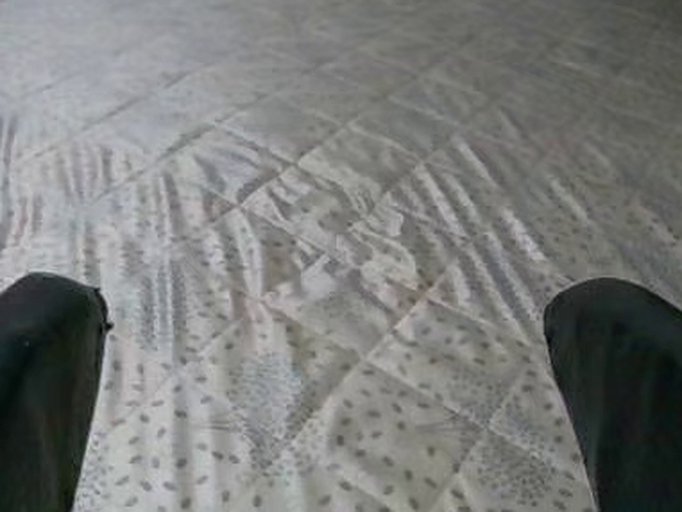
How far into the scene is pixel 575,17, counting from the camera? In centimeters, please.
It's about 114.1 cm away.

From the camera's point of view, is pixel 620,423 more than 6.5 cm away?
Yes.

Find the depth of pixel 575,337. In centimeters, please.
The camera is 10.2 cm from pixel 575,337.

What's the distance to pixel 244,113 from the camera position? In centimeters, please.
Roughly 77.5 cm.

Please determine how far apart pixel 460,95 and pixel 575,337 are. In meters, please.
They're about 0.812 m apart.

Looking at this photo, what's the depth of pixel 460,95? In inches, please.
I'd estimate 34.7 in.

